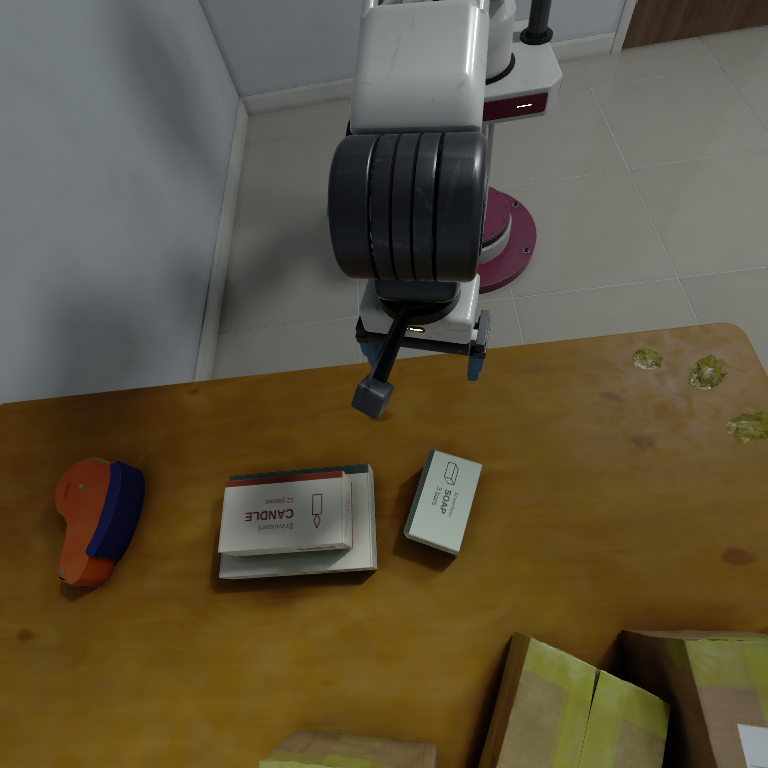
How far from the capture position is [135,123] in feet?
4.603

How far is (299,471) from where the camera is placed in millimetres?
640

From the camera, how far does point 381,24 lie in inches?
10.42

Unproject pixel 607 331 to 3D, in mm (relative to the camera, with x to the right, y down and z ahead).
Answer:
(801, -188, 1563)

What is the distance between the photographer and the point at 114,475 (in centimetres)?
66.5

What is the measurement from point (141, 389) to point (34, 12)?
101.3 cm

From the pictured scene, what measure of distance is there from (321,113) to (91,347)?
190.0 centimetres

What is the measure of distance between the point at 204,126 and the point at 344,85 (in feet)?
2.787

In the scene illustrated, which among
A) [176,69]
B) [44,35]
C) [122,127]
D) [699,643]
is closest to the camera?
[699,643]

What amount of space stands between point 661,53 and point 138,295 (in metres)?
2.720

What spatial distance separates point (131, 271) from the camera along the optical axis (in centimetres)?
130.4

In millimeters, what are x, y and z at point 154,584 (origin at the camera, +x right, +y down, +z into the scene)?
(-339, 296, 645)

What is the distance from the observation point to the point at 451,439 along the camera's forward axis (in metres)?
0.684

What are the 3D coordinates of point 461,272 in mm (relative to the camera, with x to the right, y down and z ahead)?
(48, -70, 273)

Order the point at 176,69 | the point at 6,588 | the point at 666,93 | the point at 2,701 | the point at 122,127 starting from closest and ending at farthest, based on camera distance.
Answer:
1. the point at 2,701
2. the point at 6,588
3. the point at 122,127
4. the point at 176,69
5. the point at 666,93

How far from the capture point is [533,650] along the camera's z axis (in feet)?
1.469

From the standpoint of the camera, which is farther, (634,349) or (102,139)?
(102,139)

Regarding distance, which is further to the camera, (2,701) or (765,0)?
(765,0)

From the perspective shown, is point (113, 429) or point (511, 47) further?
point (511, 47)

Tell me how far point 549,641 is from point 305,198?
6.680 ft

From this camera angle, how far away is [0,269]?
0.890 meters

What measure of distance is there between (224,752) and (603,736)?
0.445 meters

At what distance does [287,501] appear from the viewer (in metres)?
0.562
